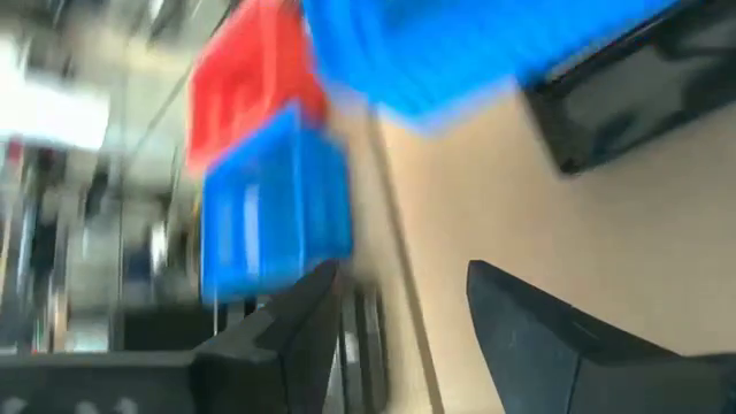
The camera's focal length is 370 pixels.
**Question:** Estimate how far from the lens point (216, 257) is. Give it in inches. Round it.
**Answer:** Approximately 13 inches.

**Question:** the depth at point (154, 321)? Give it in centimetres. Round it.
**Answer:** Looks like 238 centimetres.

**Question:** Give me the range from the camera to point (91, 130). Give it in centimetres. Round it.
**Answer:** Looks like 336 centimetres.

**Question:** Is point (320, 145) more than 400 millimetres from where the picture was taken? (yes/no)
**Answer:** No.

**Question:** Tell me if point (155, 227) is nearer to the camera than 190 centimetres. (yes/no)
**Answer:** No.

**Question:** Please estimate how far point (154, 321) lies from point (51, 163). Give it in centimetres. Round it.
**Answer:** roughly 193 centimetres

